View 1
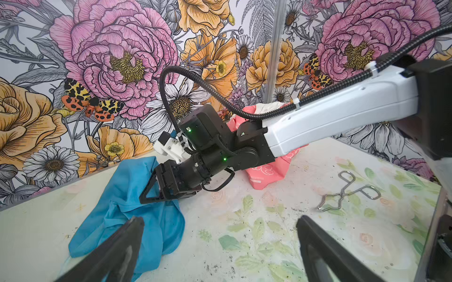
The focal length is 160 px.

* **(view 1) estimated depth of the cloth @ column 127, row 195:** 0.329 m
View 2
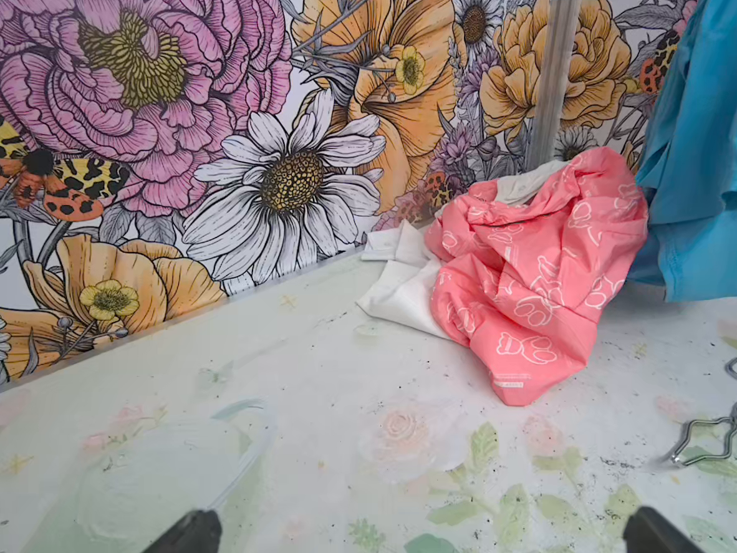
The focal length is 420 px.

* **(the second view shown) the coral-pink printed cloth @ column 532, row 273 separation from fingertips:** 0.394 m
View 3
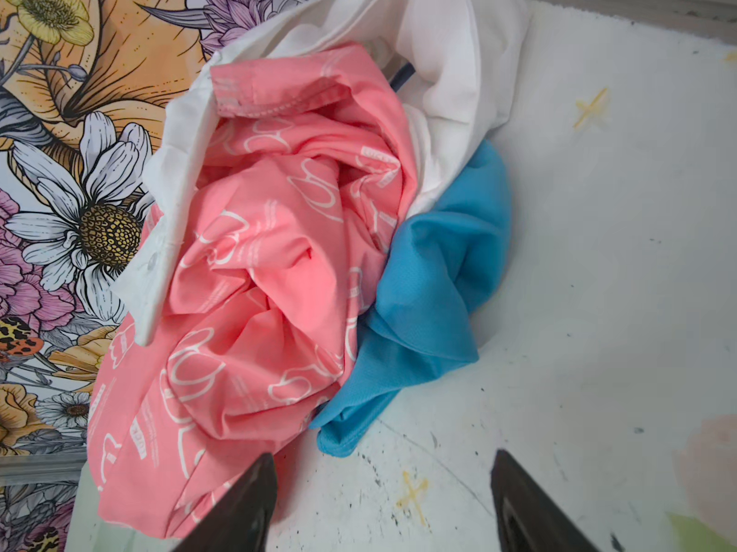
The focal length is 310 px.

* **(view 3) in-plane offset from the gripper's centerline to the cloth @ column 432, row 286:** Right by 0.026 m, up by 0.022 m
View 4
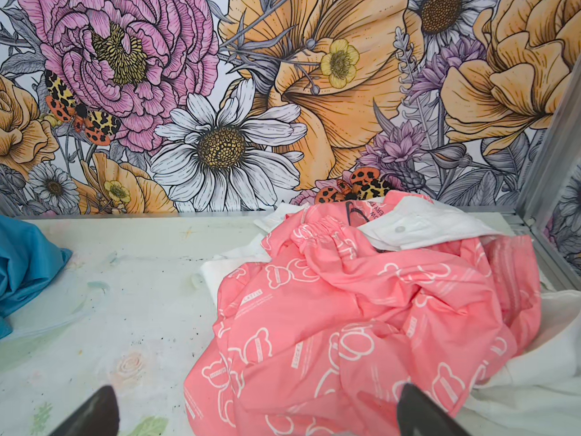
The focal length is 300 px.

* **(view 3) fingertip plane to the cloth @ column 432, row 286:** 0.074 m
